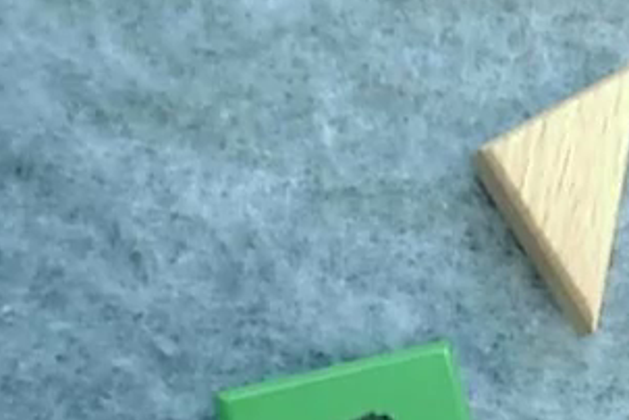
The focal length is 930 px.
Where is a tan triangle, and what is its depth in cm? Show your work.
Pixel: (555, 173)
Edge pixels: (478, 172), (619, 198)
Size in pixels = √((619 - 478)² + (198 - 172)²) = 143 px
True size ≈ 2.3 cm
Depth = focal length × true size / size in pixels = 930 × 2.3 / 143 = 15.0 cm
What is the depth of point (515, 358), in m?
0.152
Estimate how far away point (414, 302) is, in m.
0.150
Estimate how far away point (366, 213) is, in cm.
15.2
